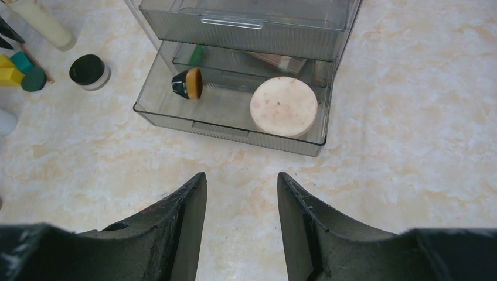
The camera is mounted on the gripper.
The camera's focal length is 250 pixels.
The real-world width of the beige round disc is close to 9 cm.
